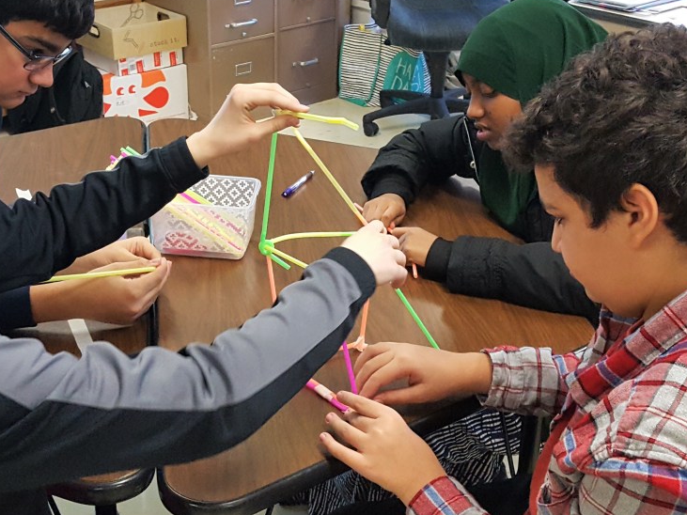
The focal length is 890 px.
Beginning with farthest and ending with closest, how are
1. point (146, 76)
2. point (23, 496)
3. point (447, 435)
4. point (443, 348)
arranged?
point (146, 76) > point (447, 435) > point (443, 348) > point (23, 496)

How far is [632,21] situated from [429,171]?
4.61 feet

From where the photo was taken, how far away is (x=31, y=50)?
1548 millimetres

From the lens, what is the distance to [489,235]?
160cm

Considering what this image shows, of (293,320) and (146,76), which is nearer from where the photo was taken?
(293,320)

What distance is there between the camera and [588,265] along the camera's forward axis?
1.02m

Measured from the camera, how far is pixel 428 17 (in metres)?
3.74

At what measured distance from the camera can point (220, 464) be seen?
102 centimetres

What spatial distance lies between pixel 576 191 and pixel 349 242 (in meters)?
0.25

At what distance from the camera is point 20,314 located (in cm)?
125

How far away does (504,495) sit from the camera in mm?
1385

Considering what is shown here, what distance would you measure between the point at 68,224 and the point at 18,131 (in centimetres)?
156

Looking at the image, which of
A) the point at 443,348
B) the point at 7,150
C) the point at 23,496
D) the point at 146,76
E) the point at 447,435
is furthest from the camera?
the point at 146,76

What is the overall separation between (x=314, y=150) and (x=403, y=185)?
29 cm

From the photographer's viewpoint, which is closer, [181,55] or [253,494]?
[253,494]

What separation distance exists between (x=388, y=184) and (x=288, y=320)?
0.81 meters

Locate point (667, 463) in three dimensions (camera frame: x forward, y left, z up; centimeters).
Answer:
(84, -29, -19)

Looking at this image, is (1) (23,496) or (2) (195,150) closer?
(1) (23,496)

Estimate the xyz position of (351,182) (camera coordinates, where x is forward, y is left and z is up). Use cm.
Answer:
(178, -2, 15)

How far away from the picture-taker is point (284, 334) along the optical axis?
2.99 ft

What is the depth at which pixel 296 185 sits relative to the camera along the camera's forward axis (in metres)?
1.72

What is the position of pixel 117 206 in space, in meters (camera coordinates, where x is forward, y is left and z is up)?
(1.35, 0.35, 0.08)

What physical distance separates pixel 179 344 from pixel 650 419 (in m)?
0.64
